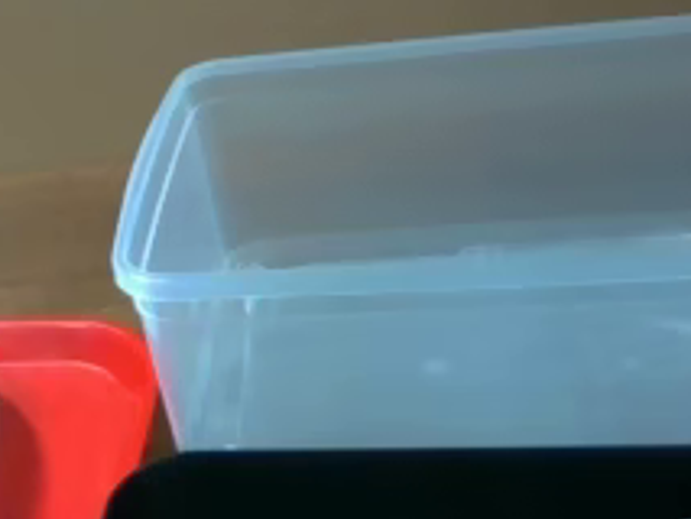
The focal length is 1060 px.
The point at (339, 484) has a depth from the camera of 33.1 centimetres.
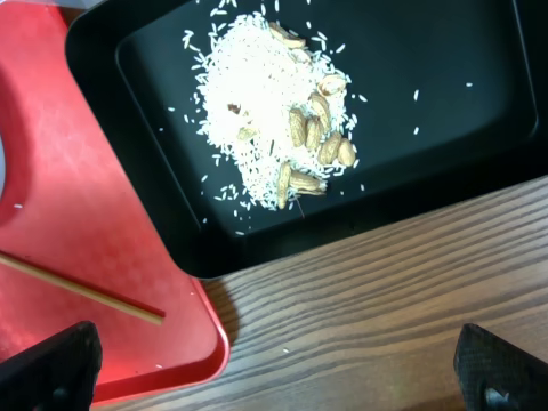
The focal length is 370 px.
The point at (532, 328) has a depth from the camera of 28.5 centimetres.
